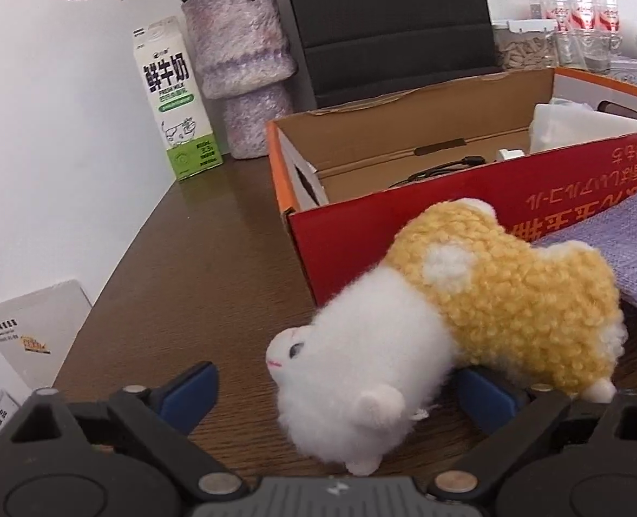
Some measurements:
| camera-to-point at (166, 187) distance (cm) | 65 |
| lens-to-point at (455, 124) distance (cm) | 39 |
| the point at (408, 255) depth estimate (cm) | 15 |
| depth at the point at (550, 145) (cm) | 23 |
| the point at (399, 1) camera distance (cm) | 43 |
